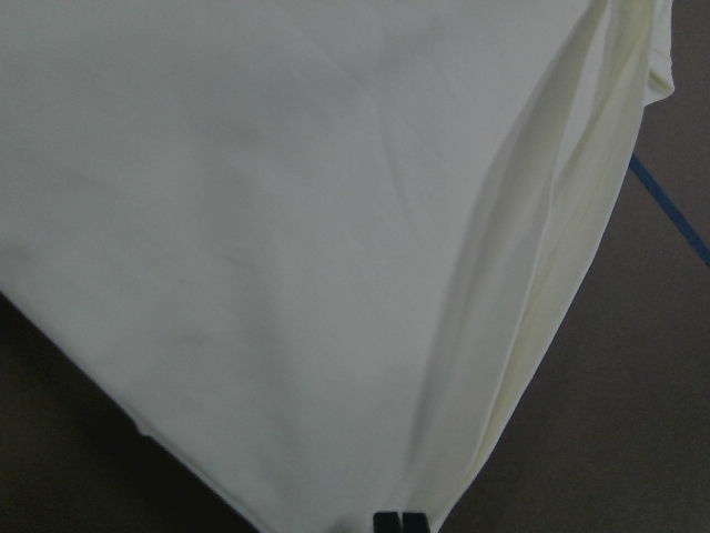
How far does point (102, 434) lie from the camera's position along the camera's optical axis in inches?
6.23

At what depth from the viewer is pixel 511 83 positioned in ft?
0.867

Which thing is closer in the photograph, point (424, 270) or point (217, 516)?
point (217, 516)

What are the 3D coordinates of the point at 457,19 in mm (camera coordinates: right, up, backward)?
(51, 124, -258)

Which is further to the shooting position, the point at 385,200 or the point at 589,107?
the point at 589,107

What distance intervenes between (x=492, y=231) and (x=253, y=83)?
122 millimetres

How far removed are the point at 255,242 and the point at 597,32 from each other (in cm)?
24.8

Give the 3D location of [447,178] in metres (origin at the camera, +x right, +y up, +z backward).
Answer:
(0.042, 0.039, -0.234)

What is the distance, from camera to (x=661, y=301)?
28.0 centimetres

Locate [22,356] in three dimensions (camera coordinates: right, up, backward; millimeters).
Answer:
(-100, -28, -154)

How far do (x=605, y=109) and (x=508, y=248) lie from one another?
0.120 metres

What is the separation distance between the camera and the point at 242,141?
198 millimetres

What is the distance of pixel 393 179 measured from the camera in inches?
8.73

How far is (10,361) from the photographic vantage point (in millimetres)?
152

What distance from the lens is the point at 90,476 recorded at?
0.155 meters

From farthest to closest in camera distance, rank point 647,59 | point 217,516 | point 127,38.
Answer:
point 647,59 → point 127,38 → point 217,516

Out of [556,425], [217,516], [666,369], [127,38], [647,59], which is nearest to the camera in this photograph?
[217,516]

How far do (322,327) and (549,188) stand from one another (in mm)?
142

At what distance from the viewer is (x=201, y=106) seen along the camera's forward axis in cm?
19.4

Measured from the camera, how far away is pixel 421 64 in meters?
0.242

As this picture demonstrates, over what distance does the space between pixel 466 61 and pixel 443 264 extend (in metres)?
0.107

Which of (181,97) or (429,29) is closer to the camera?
(181,97)

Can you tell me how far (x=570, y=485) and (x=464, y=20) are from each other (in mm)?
228
